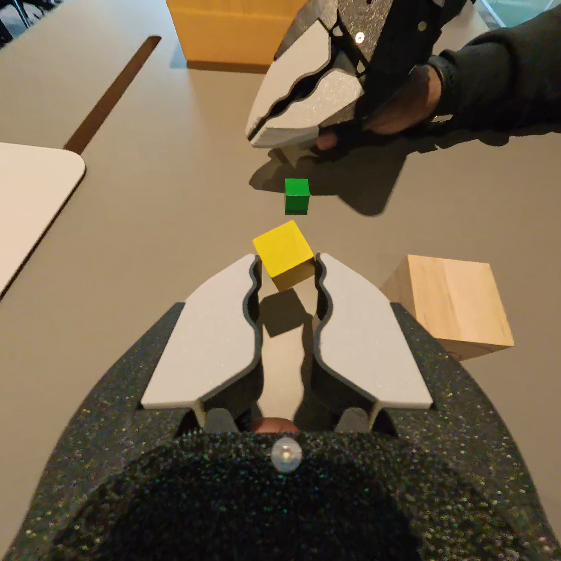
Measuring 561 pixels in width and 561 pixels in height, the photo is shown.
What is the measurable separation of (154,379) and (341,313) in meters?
0.060

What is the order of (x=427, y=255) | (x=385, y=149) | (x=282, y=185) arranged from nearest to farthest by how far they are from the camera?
(x=427, y=255) → (x=282, y=185) → (x=385, y=149)

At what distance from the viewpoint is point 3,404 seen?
0.513 feet

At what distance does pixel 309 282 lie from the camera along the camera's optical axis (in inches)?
7.88

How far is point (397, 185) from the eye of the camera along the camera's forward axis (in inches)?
9.98

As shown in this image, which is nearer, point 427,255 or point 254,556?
point 254,556

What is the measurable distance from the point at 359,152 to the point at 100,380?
29.4 cm

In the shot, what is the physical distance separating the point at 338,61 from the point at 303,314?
0.202 meters

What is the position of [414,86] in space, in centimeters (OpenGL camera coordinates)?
(12.0, 17.2, -22.5)

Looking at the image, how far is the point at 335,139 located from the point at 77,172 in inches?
9.15

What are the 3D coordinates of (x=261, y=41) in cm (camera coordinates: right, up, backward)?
(-2.3, 30.1, -32.6)

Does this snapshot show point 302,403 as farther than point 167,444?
Yes

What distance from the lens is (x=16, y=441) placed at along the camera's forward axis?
148mm

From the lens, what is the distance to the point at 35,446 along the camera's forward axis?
147 mm

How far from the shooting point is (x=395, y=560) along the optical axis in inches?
1.50

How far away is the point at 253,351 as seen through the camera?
0.076m

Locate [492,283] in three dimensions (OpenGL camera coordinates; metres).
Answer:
(0.125, -0.002, -0.147)

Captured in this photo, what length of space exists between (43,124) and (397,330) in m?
0.384

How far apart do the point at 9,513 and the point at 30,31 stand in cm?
55.3

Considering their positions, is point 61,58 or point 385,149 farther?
point 61,58

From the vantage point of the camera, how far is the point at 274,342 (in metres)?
0.178

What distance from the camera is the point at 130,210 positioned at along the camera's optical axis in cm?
22.7

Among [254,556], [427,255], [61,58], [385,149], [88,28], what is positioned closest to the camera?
[254,556]
